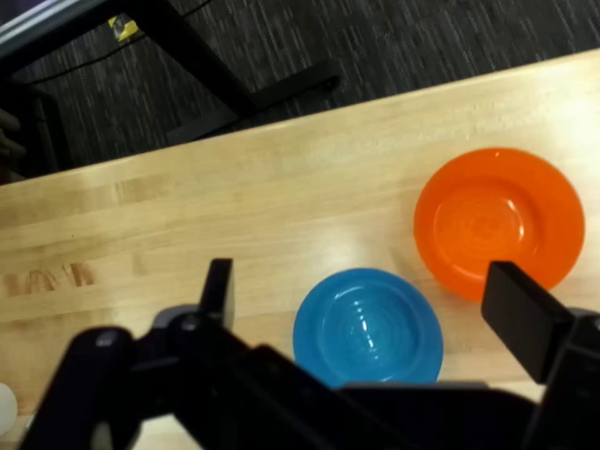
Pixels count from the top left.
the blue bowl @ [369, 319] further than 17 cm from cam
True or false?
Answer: True.
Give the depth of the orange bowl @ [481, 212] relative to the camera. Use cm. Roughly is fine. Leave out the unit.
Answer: 41
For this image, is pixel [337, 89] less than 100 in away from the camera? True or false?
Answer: True.
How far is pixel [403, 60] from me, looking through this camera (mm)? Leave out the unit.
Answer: 1461
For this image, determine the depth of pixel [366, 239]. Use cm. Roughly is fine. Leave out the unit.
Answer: 43
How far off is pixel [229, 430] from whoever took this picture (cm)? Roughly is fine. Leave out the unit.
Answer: 10
